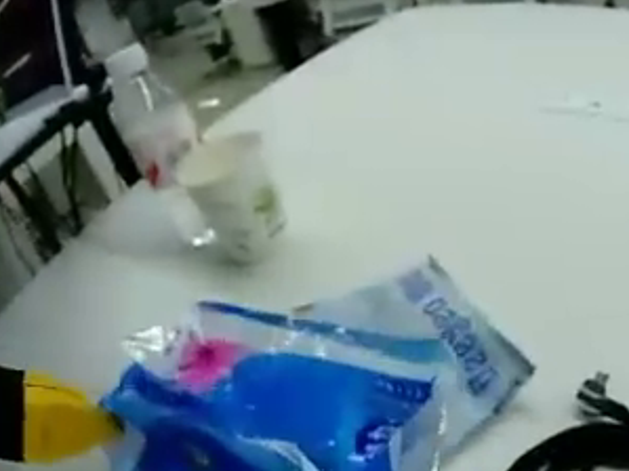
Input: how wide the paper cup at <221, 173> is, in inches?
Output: 2.1in
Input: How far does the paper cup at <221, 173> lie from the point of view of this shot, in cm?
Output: 28.4cm
